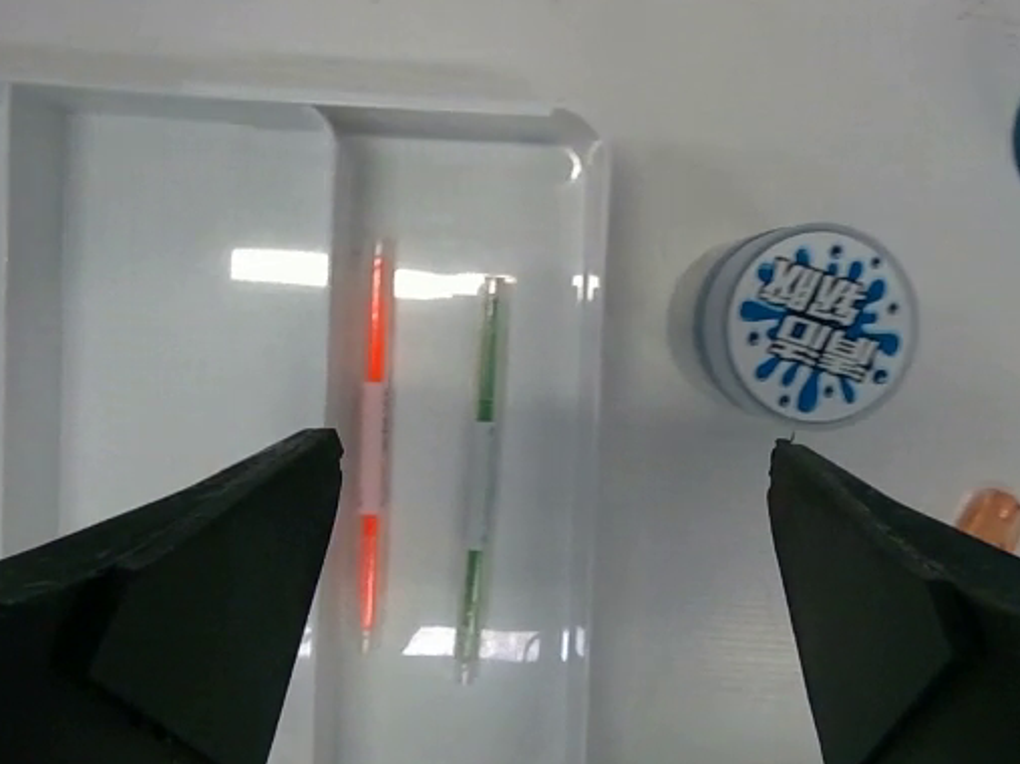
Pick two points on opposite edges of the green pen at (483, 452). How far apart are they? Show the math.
Real size ≈ 15.5 cm
Edge pixels: (468, 683), (496, 275)
Apparent size = √((496 - 468)² + (683 - 275)²) = 409 px
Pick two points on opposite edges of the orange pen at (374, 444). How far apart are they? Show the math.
Real size ≈ 14.4 cm
Edge pixels: (370, 632), (379, 244)
Apparent size = √((379 - 370)² + (632 - 244)²) = 388 px
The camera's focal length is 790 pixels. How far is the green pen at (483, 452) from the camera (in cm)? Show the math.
Distance = focal length × real size / apparent size = 790 × 15.5 / 409 = 29.9 cm
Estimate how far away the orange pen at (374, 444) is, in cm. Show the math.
Distance = focal length × real size / apparent size = 790 × 14.4 / 388 = 29.3 cm
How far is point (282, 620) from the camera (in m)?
0.123
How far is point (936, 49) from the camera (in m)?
0.308
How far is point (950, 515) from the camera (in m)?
0.320
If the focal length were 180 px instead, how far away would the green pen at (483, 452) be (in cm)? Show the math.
Distance = focal length × real size / apparent size = 180 × 15.5 / 409 = 6.8 cm
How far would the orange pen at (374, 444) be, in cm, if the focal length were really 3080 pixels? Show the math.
Distance = focal length × real size / apparent size = 3080 × 14.4 / 388 = 114.3 cm
